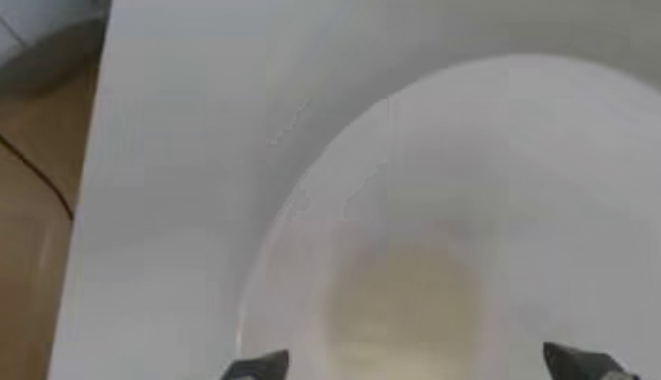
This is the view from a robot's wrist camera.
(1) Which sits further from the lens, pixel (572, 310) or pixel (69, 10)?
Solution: pixel (69, 10)
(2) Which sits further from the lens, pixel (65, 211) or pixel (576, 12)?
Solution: pixel (65, 211)
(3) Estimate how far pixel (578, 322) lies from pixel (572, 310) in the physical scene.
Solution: 0.8 cm
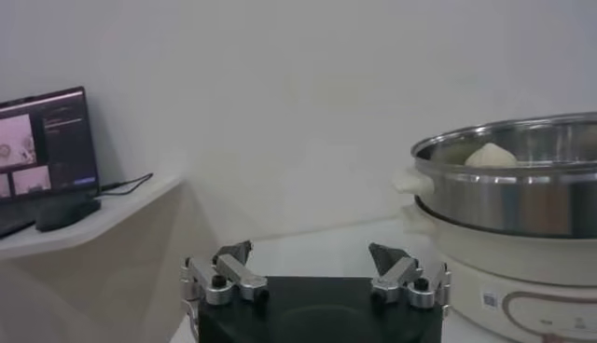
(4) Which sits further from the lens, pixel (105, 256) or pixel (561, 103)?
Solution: pixel (105, 256)
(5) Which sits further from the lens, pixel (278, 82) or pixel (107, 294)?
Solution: pixel (107, 294)
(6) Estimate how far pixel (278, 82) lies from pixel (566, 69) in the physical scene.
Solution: 61.9 cm
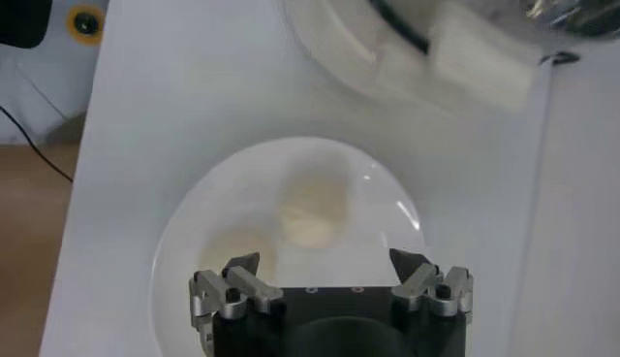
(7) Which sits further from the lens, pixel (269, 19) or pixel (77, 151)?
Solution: pixel (77, 151)
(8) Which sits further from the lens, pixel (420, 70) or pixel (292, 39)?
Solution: pixel (292, 39)
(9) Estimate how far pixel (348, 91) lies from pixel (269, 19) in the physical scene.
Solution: 12.0 cm
